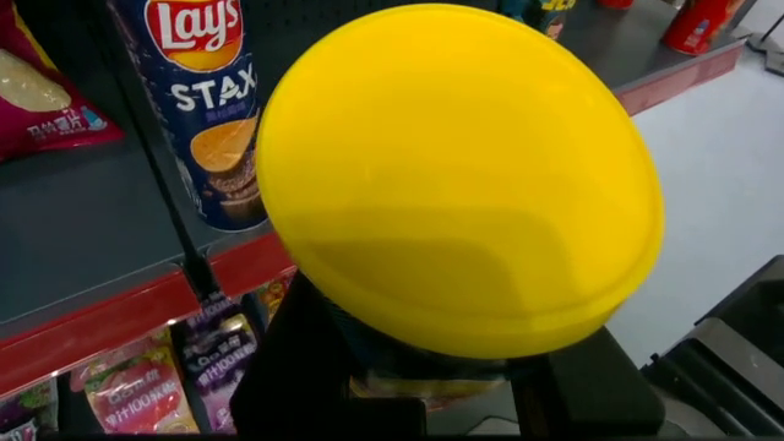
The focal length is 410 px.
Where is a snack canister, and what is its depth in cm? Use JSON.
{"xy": [184, 34], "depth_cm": 20.2}
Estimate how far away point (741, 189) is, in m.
1.95
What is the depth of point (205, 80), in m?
0.22
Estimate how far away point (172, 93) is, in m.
0.23
